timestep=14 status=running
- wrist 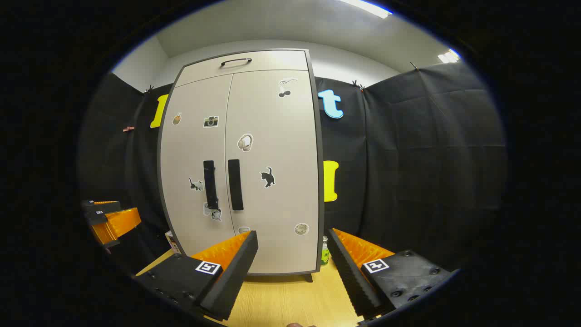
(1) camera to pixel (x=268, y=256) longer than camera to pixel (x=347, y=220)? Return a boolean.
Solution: false
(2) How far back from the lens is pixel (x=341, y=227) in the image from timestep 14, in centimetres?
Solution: 106.6
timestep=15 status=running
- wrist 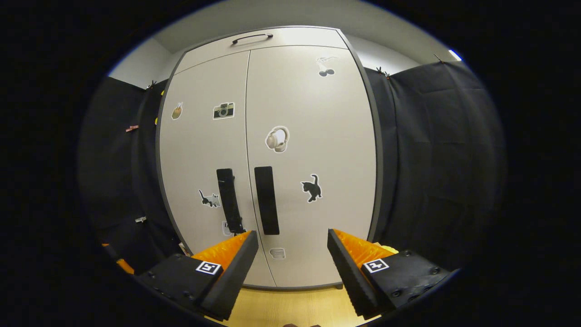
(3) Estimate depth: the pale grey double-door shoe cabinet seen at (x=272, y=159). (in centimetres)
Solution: 27.0
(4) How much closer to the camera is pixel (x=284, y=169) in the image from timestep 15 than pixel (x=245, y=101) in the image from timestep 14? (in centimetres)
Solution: 10.3
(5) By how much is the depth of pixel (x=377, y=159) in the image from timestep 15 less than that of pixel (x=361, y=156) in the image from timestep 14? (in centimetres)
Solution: 79.1
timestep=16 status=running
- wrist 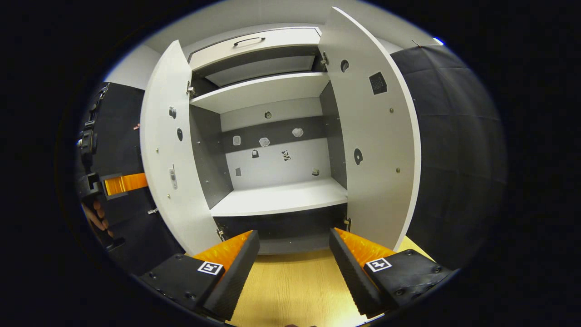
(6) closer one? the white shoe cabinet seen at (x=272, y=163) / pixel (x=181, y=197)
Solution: pixel (x=181, y=197)
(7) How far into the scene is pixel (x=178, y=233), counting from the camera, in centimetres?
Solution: 25.8
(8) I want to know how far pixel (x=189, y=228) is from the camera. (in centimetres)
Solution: 30.6
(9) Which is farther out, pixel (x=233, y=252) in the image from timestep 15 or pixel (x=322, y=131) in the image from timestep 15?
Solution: pixel (x=322, y=131) in the image from timestep 15
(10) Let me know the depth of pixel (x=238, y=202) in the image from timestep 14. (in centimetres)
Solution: 35.7
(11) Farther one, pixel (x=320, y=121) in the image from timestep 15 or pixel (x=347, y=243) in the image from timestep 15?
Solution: pixel (x=320, y=121) in the image from timestep 15
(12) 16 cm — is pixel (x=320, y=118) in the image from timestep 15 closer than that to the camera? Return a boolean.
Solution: false
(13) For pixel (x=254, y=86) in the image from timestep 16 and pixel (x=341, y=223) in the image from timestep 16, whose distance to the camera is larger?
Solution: pixel (x=341, y=223) in the image from timestep 16
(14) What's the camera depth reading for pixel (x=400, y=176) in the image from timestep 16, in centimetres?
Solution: 16.9
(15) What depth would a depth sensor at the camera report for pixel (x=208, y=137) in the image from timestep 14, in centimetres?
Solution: 36.6
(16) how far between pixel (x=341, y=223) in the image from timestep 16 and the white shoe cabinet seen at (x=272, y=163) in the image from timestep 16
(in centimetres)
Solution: 43.0
